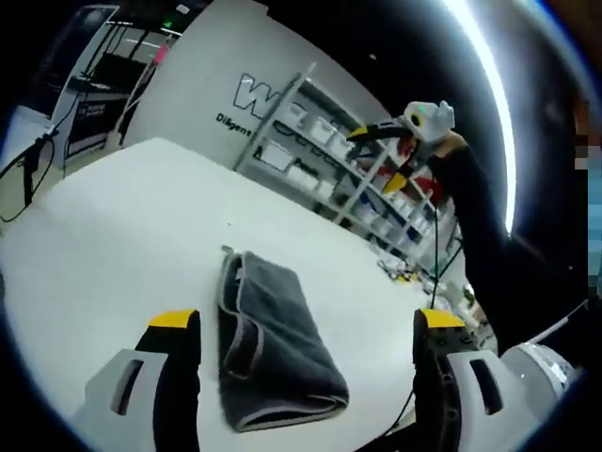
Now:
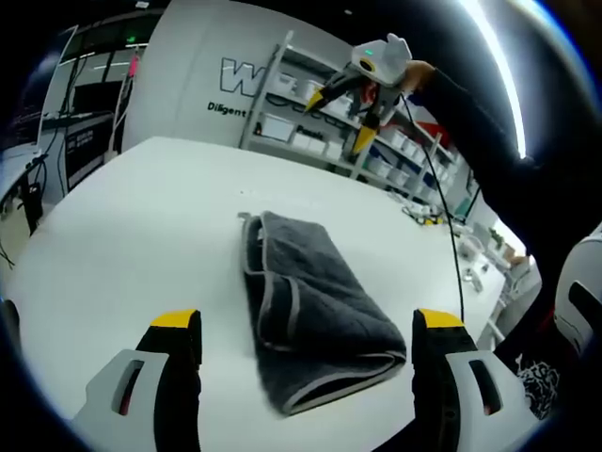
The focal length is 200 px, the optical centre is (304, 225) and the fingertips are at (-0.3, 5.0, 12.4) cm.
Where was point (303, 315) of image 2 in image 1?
[265, 356]
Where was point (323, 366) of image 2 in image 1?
[275, 398]
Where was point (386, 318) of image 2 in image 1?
[335, 368]
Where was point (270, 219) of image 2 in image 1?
[250, 260]
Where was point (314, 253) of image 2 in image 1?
[284, 300]
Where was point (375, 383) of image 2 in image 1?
[318, 419]
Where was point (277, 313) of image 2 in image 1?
[243, 351]
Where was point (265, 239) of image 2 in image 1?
[242, 279]
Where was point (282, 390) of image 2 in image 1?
[238, 410]
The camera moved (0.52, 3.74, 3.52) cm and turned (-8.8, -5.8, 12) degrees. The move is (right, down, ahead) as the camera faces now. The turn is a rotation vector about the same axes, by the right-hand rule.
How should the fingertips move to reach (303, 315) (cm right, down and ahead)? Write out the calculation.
In image 1: (265, 356)
Lens distortion: too large to triangulate
Depth by eye ≈ 17.1 cm
Right of the camera ≈ 0.0 cm
Down from the camera ≈ 8.3 cm
Offset = (right, down, depth) − fingertips = (0.0, 8.3, 17.1) − (-0.3, 5.0, 12.4) = (0.3, 3.3, 4.7) cm
Between the fingers? no
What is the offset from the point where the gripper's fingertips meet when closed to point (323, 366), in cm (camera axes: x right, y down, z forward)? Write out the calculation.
In image 1: (275, 398)
Lens distortion: too large to triangulate
Depth by eye ≈ 16.9 cm
Right of the camera ≈ 2.0 cm
Down from the camera ≈ 14.7 cm
Offset = (right, down, depth) − fingertips = (2.0, 14.7, 16.9) − (-0.3, 5.0, 12.4) = (2.3, 9.7, 4.5) cm
Between the fingers? no
